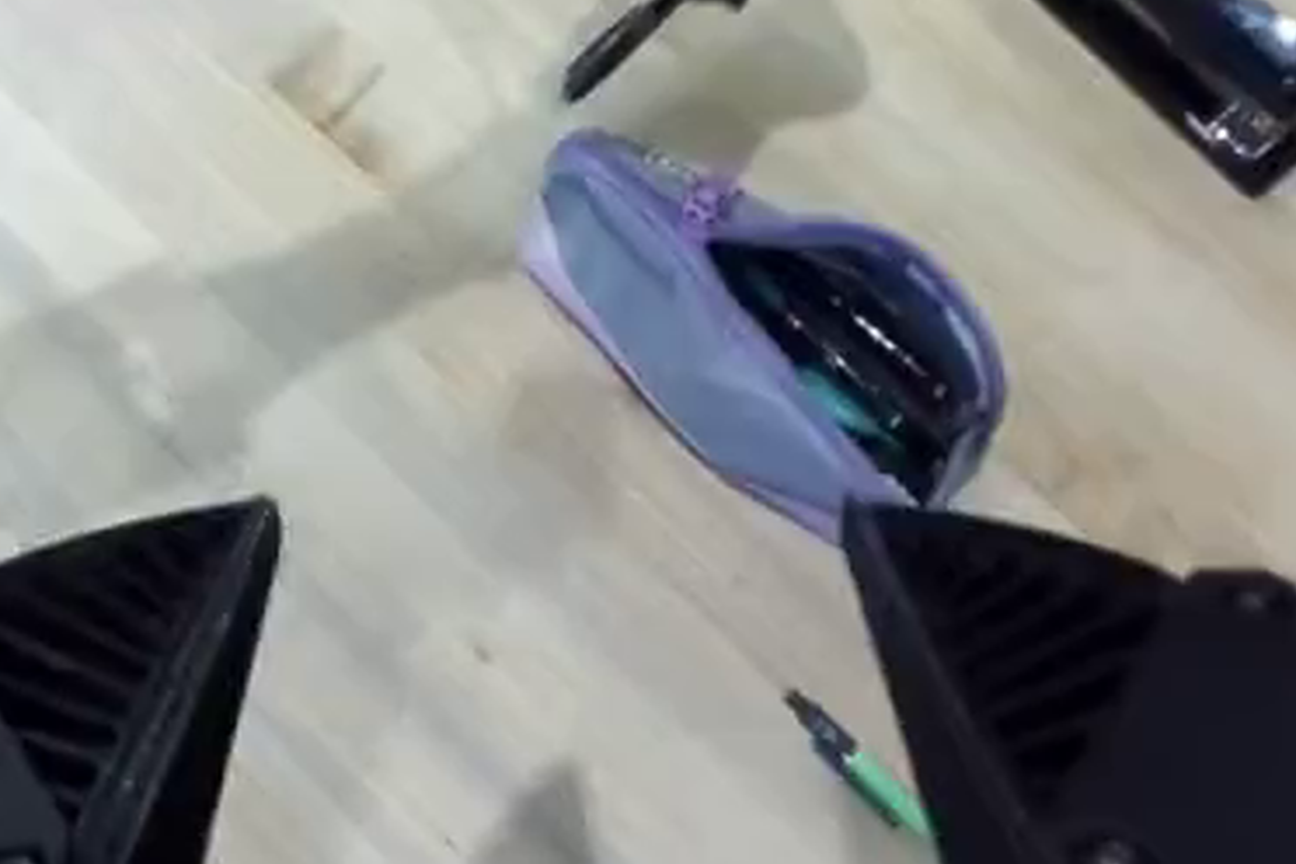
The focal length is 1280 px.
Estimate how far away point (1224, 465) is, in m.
0.541
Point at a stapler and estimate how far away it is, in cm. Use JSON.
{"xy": [1207, 50], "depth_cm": 54.8}
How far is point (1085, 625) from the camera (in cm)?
14.1
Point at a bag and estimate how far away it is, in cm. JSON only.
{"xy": [851, 329], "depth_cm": 53.2}
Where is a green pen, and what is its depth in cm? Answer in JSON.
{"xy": [883, 792], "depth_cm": 50.4}
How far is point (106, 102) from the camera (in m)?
0.624
